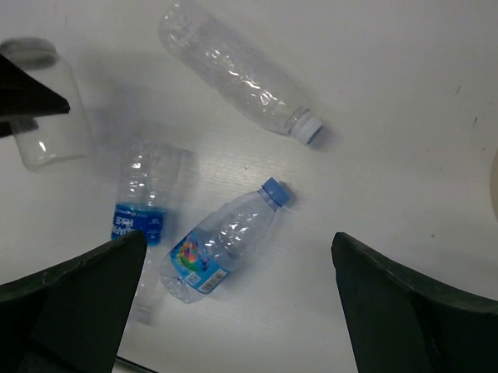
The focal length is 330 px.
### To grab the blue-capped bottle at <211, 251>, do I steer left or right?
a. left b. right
a.

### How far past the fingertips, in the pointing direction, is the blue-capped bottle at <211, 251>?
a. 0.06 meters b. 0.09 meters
b.

